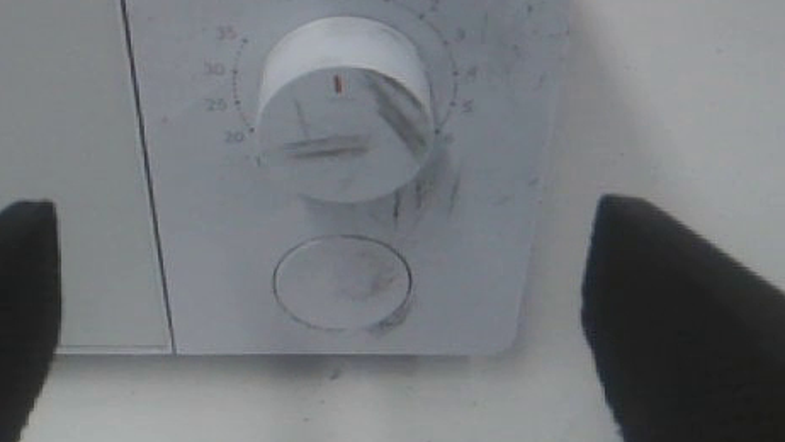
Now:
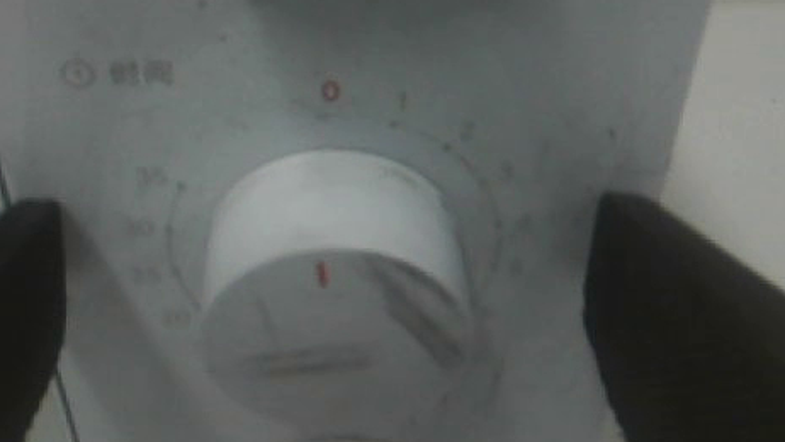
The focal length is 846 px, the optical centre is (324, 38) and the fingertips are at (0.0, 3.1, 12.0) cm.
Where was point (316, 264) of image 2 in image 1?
[333, 77]
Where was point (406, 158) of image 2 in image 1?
[395, 24]
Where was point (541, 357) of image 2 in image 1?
[484, 176]
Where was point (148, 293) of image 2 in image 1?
[217, 118]
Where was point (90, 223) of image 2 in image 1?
[183, 65]
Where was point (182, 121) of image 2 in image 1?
out of view
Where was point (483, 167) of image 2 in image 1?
[445, 31]
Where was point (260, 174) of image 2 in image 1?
[298, 31]
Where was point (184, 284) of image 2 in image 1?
[242, 112]
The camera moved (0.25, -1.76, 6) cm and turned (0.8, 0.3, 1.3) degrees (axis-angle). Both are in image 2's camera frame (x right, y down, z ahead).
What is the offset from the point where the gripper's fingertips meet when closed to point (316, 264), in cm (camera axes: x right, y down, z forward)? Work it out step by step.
Match in image 1: (333, 77)
Lens distortion: small
Without the rotation = (333, 77) rotated by (-0.8, -0.3, -1.3) degrees = (330, 89)
Parallax in y = 89 - 264 = -175 px
Pixels from centre = 89 - 38 = 51 px
Depth = (focal length * move down - pixels from centre * move ahead) / parallax = (846 * (-1.76) - 51 * 6) / (-175) = (-1488.96 - 306) / (-175) = -1794.96 / (-175) = 10.3 cm
Right of the camera = (x - centre x) * depth / focal length = (316 - 324) * 10.3 / 846 = -0.1 cm
Down from the camera = (y - centre y) * depth / focal length = (264 - 38) * 10.3 / 846 = 2.8 cm
Offset = (right, down, depth) - fingertips = (-0.1, 2.8, 10.3) - (0.0, 3.1, 12.0) = (-0.1, -0.3, -1.7) cm
Is that point where the fingertips would close? yes
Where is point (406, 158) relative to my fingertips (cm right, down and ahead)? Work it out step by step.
Match in image 1: (395, 24)
Lens distortion: small
Without the rotation = (395, 24) rotated by (-0.8, -0.3, -1.3) degrees = (390, 34)
Parallax in y = 34 - 158 = -124 px
Pixels from centre = 34 - 38 = -4 px
Depth = (focal length * move down - pixels from centre * move ahead) / parallax = (846 * (-1.76) - (-4) * 6) / (-124) = (-1488.96 - (-24)) / (-124) = -1464.96 / (-124) = 11.8 cm
Right of the camera = (x - centre x) * depth / focal length = (406 - 324) * 11.8 / 846 = 1.1 cm
Down from the camera = (y - centre y) * depth / focal length = (158 - 38) * 11.8 / 846 = 1.7 cm
Offset = (right, down, depth) - fingertips = (1.1, 1.7, 11.8) - (0.0, 3.1, 12.0) = (1.1, -1.4, -0.2) cm
Is that point where the fingertips would close? maybe
